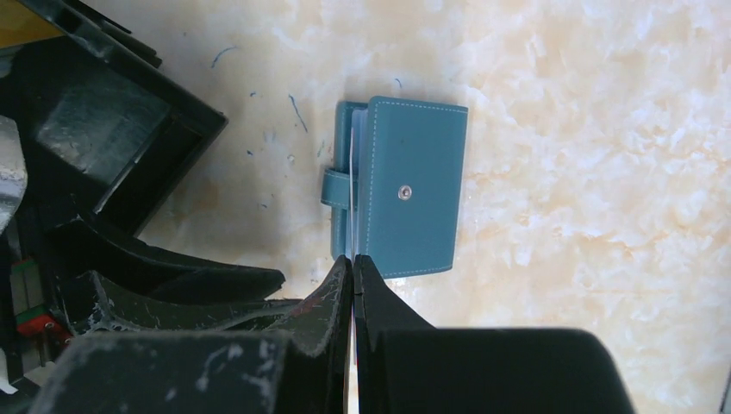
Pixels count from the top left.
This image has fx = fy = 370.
30 centimeters: is the spot at 221,221 farther than that from the camera?
A: Yes
B: No
B: No
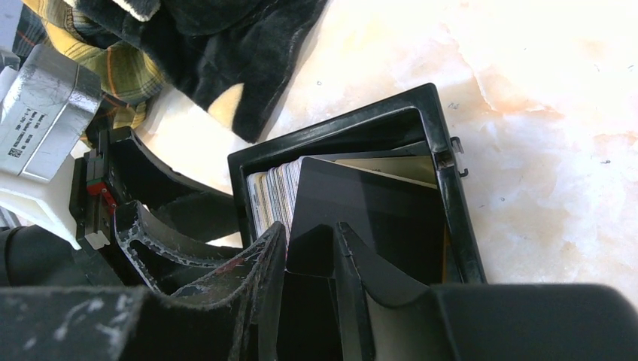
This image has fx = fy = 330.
20 centimeters: is the spot at 455,216 farther than that from the camera?
A: Yes
B: No
B: No
